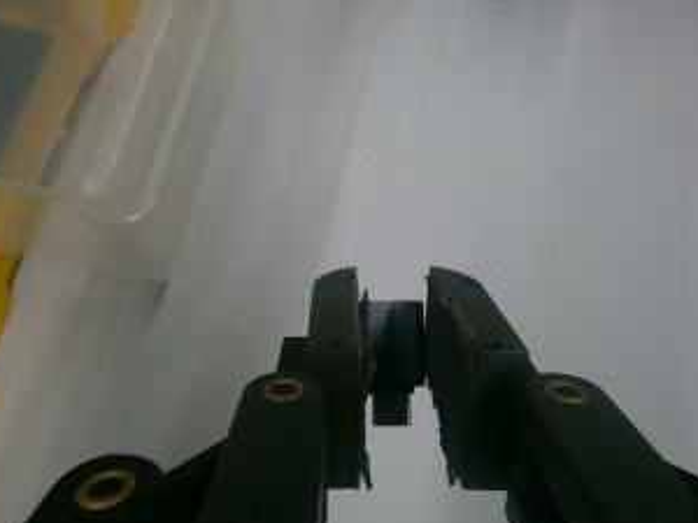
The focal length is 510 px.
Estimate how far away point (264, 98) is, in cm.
25.5
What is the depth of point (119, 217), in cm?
12.9
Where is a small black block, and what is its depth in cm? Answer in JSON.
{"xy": [394, 354], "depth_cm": 9.3}
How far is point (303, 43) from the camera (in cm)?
26.5
